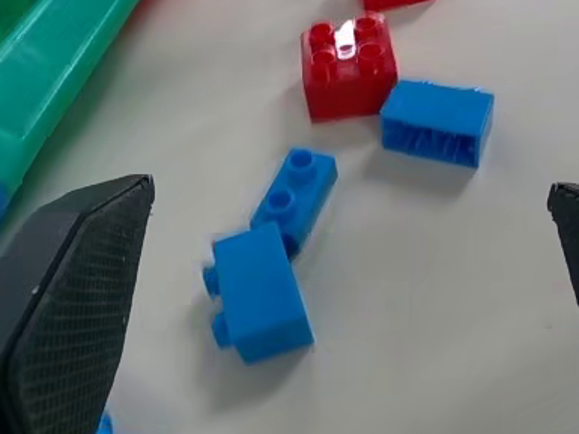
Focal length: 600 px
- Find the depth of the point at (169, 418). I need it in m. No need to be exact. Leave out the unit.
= 0.15
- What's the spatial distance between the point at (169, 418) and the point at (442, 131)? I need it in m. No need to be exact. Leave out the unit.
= 0.11
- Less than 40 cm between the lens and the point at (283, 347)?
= yep
